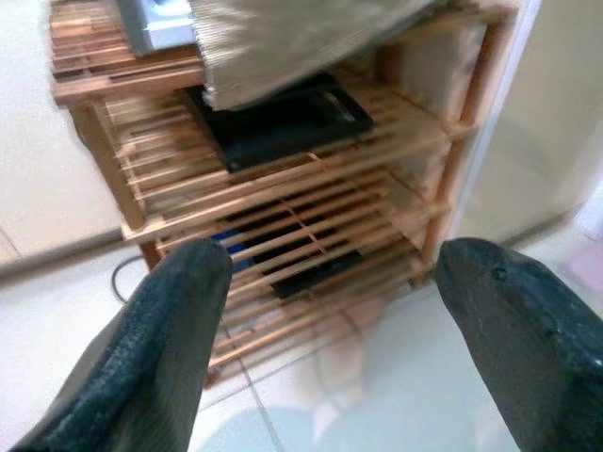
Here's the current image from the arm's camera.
[INFO] farthest of the spot at (x=207, y=126) and the spot at (x=350, y=381): The spot at (x=350, y=381).
[INFO] closer: the spot at (x=339, y=373) or the spot at (x=174, y=23): The spot at (x=174, y=23).
[INFO] distance between the spot at (x=316, y=413) and the spot at (x=207, y=126): 0.567 metres.
[INFO] depth to the spot at (x=6, y=308): 0.892 metres.
[INFO] the spot at (x=6, y=308) / the spot at (x=350, y=381) distance: 0.809 metres.
